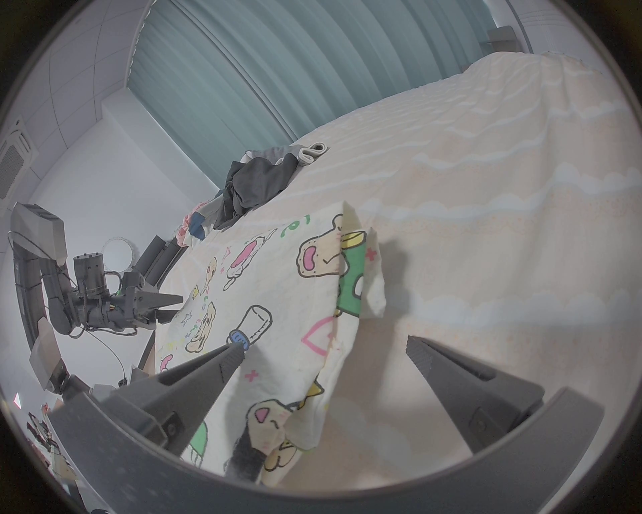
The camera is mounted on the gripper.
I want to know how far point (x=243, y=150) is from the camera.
It's roughly 161.1 centimetres from the lens.
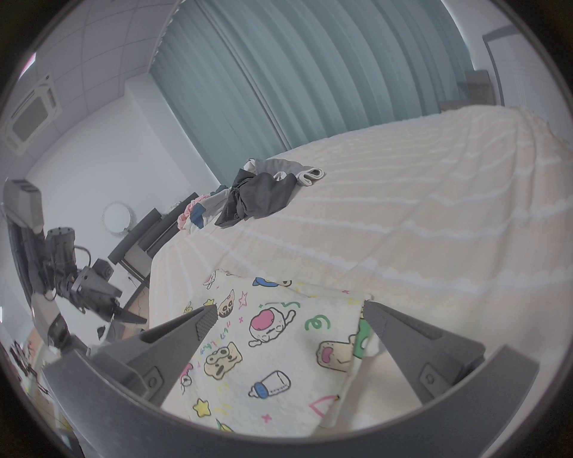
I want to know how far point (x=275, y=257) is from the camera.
It's roughly 29.5 centimetres from the lens.
